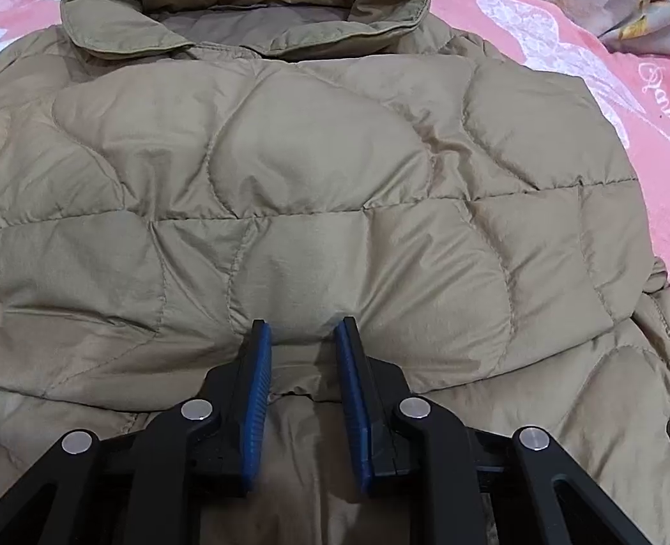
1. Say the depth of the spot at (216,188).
0.128m
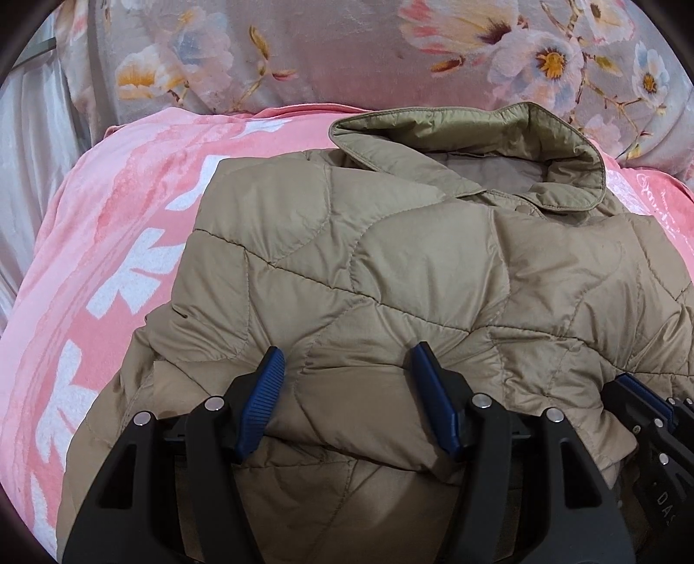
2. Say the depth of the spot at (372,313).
0.118m
